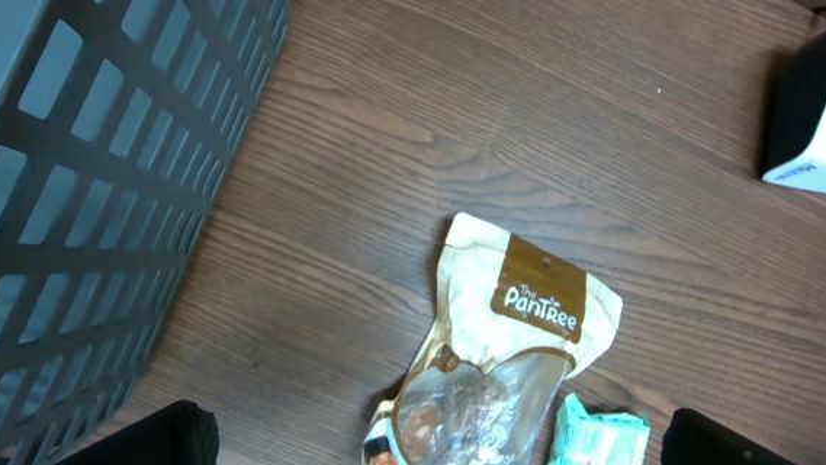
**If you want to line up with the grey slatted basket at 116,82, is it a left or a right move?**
left

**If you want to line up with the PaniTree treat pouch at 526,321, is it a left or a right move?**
right

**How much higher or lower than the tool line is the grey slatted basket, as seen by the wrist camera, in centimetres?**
5.7 cm up

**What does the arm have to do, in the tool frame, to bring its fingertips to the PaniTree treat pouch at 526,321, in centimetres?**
6.3 cm right, 11.1 cm down, 20.9 cm forward

